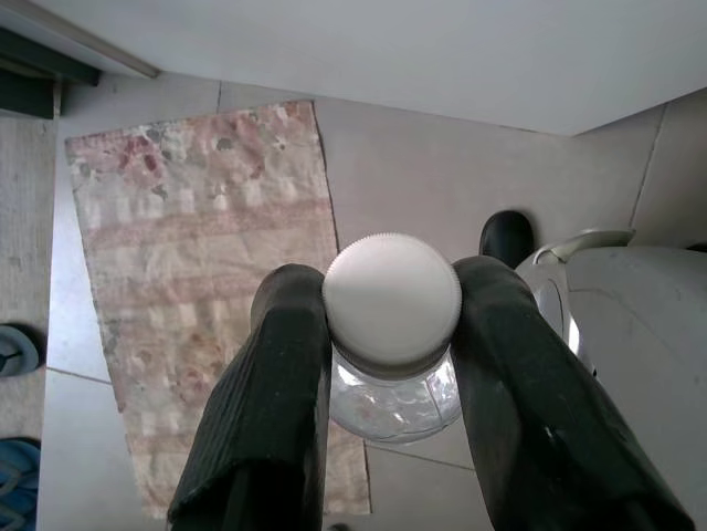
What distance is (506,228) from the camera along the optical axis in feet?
1.972

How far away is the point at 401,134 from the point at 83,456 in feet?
2.536

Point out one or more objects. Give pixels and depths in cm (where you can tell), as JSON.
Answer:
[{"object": "patterned rug", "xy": [199, 253], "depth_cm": 70.0}, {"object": "clear bottle", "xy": [391, 403]}, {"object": "white ribbed cap", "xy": [391, 292], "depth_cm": 8.4}]

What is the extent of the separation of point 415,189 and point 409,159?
0.140ft

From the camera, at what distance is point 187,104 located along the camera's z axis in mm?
666

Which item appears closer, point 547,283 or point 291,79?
point 547,283

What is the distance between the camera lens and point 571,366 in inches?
2.54

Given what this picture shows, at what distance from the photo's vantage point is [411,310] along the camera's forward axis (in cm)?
8.3

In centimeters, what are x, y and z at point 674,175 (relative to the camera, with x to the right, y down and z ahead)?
(41.9, -11.6, 58.8)

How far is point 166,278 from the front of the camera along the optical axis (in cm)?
71.4

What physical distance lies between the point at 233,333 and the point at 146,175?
0.281 metres

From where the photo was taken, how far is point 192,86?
661 mm

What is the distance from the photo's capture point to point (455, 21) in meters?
0.296

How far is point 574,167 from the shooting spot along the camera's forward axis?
1.969 feet

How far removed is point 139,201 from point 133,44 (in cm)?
25.4

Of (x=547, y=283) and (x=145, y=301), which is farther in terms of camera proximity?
(x=145, y=301)

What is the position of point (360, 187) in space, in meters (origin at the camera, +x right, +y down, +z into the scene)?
(0.005, -0.109, 0.647)

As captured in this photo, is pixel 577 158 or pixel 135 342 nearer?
pixel 577 158
